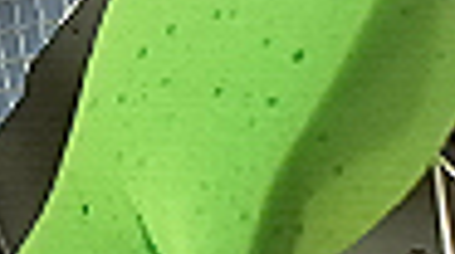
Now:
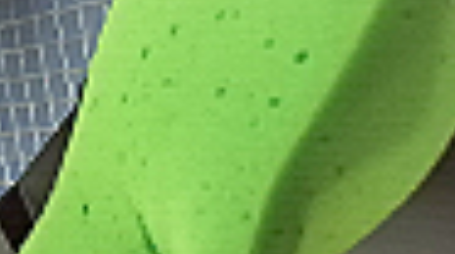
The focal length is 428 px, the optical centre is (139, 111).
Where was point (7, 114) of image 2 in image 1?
out of view
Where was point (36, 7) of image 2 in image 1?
out of view
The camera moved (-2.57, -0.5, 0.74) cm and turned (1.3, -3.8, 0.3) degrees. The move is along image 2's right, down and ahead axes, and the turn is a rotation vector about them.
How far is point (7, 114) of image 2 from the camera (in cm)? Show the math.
In image 1: out of view, so can't triangulate
Estimated depth ≈ 85.9 cm
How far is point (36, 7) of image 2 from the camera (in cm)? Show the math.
In image 1: out of view, so can't triangulate
Estimated depth ≈ 76.5 cm
